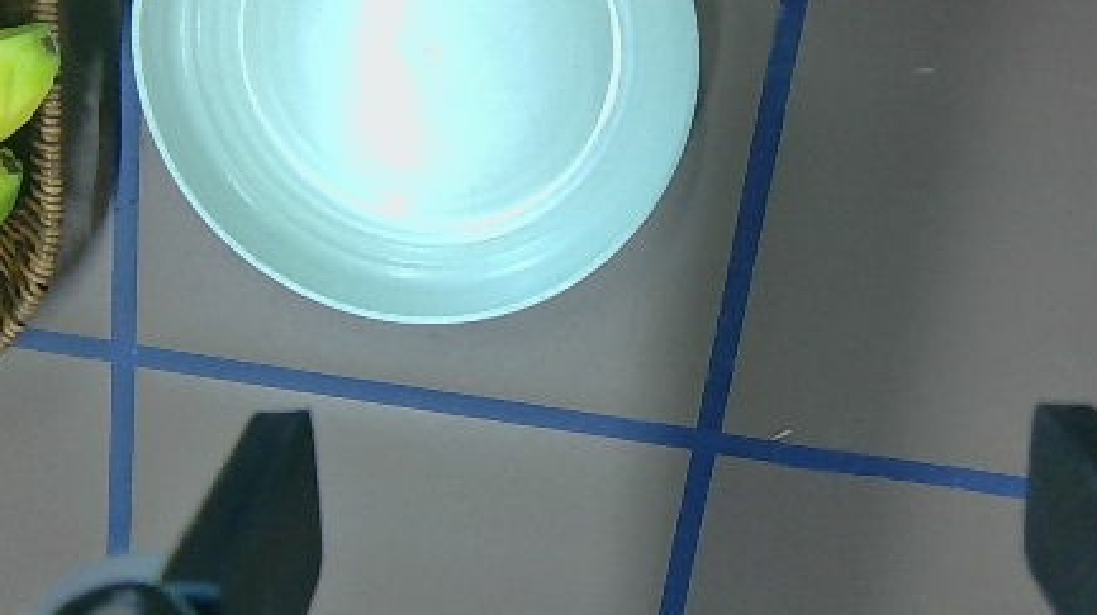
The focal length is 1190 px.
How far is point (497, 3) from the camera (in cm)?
42.0
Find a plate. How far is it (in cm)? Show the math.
Location: (416, 46)
Opposite edges: (135, 44), (697, 44)
Size in pixels = 697 - 135 = 562 px
Actual size ≈ 19.5 cm
Depth = focal length × actual size / size in pixels = 1190 × 19.5 / 562 = 41.3 cm
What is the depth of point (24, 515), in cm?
50.5
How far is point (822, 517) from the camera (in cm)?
48.3
